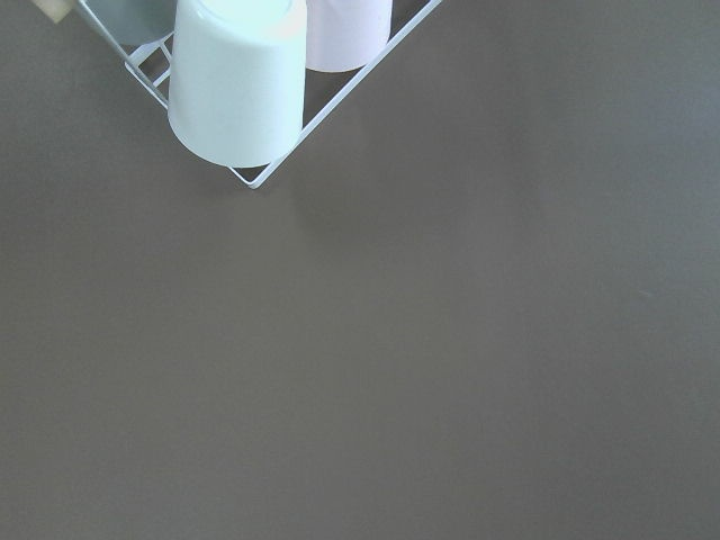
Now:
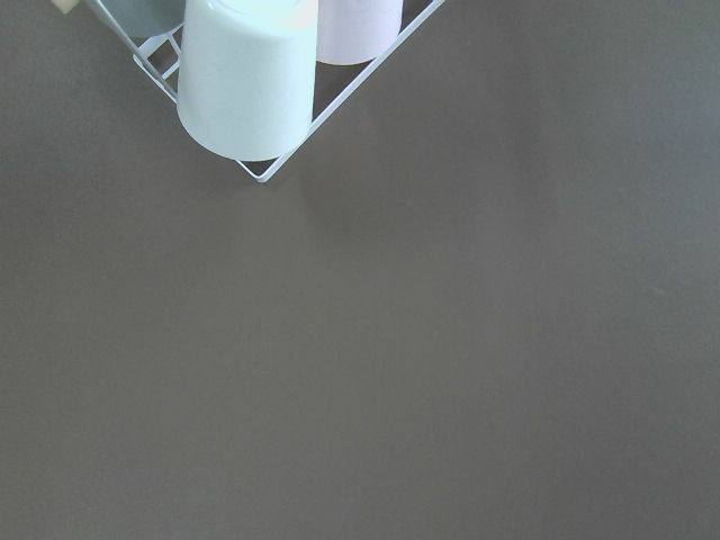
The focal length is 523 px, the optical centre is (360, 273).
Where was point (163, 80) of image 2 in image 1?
[155, 87]
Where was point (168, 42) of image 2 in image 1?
[159, 49]
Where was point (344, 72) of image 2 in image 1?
[334, 79]
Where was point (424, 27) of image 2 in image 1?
[414, 34]
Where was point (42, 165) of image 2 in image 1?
[34, 172]
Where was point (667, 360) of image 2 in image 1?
[655, 363]
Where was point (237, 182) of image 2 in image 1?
[229, 189]
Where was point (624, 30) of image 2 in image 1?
[611, 37]
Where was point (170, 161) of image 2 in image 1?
[162, 167]
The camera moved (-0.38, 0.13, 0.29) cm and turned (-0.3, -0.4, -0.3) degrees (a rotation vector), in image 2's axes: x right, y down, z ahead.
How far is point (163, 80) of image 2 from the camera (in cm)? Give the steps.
Same point in image 1: (155, 87)
Lens distortion: small
Corrected for the turn = (155, 87) rotated by (0.3, 0.4, 0.3) degrees = (160, 83)
Shift in x = 160 - 163 = -3 px, too small to triangulate
Estimated depth ~ 37.0 cm
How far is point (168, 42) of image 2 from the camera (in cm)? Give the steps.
Same point in image 1: (159, 49)
Lens distortion: small
Corrected for the turn = (159, 49) rotated by (0.3, 0.4, 0.3) degrees = (164, 45)
Shift in x = 164 - 168 = -4 px, too small to triangulate
Estimated depth ~ 37.2 cm
